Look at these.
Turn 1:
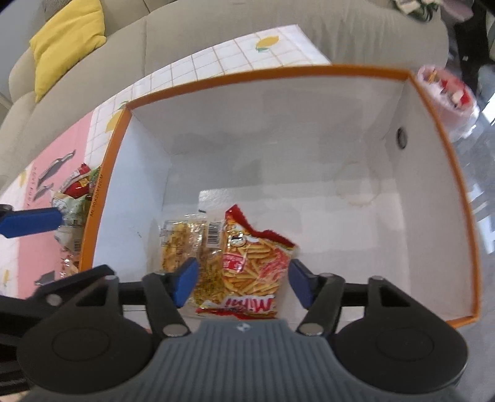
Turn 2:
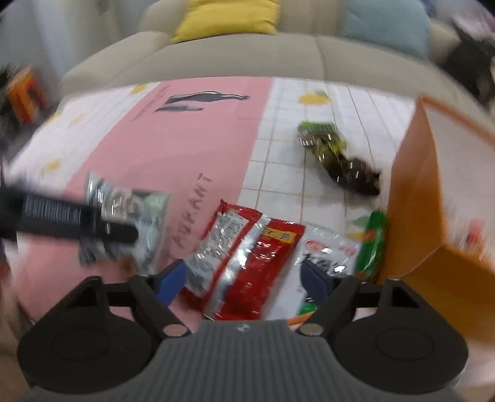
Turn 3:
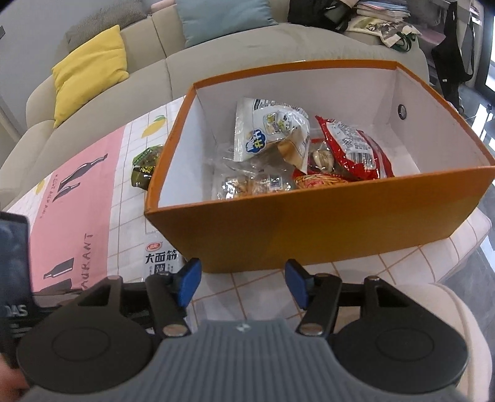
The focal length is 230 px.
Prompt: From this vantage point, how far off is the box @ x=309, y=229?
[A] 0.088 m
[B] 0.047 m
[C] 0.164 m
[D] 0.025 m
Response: [C] 0.164 m

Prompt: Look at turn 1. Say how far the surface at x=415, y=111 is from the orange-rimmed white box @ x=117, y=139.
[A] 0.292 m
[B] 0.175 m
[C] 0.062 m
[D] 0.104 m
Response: [A] 0.292 m

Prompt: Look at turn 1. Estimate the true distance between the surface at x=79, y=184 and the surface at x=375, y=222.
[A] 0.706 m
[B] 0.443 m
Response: [B] 0.443 m

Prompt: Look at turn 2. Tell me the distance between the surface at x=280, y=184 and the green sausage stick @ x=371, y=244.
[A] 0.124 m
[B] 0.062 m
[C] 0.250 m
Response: [A] 0.124 m

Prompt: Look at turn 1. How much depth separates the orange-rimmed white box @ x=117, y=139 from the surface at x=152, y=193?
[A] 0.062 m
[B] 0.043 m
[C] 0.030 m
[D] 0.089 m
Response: [A] 0.062 m

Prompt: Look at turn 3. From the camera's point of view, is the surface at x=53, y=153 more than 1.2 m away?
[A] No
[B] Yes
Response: [A] No

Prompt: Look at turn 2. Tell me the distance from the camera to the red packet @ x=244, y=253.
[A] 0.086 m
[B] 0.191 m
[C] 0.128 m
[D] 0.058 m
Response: [B] 0.191 m

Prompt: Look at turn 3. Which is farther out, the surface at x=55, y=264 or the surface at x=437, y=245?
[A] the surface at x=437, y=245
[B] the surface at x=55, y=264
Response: [B] the surface at x=55, y=264

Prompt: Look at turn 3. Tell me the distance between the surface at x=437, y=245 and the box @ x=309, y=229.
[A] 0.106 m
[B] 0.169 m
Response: [B] 0.169 m

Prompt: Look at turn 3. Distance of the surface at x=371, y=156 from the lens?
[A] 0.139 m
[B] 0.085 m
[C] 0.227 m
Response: [C] 0.227 m

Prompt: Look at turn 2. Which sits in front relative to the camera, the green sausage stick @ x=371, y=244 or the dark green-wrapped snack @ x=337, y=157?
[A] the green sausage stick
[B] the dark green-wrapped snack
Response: [A] the green sausage stick

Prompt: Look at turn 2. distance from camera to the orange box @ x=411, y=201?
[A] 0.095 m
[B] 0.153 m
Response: [B] 0.153 m

